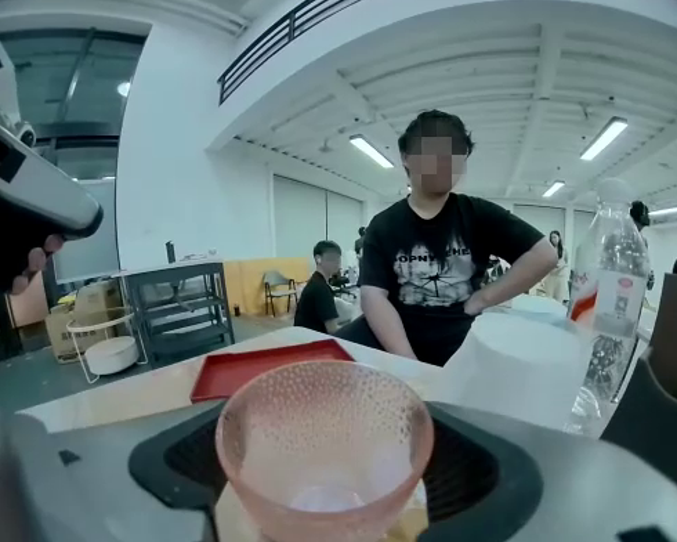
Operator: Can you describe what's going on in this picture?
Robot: A wide-angle view from a gripper shows a translucent bowl up close, with a table, a clear bottle and several people in a bright white room behind it.
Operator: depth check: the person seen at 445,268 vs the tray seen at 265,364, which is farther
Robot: The person
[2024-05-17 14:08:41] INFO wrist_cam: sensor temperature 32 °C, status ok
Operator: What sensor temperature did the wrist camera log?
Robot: The wrist camera logged a sensor temperature of 32 °C.
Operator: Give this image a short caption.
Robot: Gripper's view of a busy indoor room
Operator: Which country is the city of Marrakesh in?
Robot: Marrakesh is in Morocco.
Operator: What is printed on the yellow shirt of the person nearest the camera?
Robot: The shirt is black, not yellow, and it has a pale graphic with lettering on it.
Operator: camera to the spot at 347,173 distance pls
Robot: 462 cm
